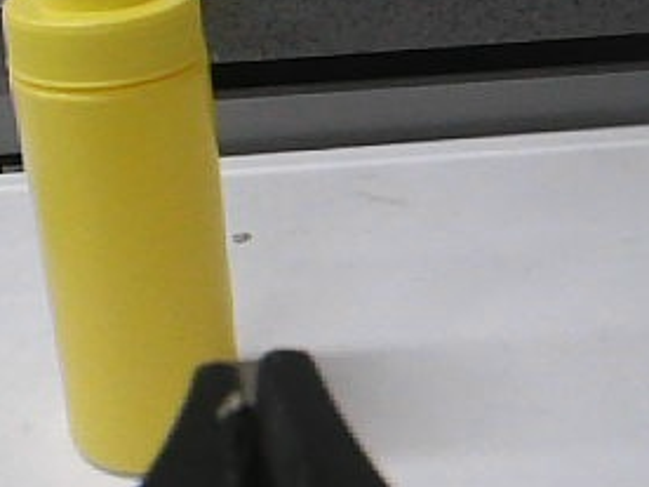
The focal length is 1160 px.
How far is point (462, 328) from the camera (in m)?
0.464
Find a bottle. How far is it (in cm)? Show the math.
Pixel: (109, 71)
Edges: (21, 146), (213, 130)
Size in the image = sqrt((213 - 21)**2 + (146 - 130)**2) = 193 px
Actual size ~ 6.0 cm
Depth = focal length * actual size / size in the image = 1160 * 6.0 / 193 = 36.1 cm
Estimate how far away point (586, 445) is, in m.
0.395
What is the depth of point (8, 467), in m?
0.409
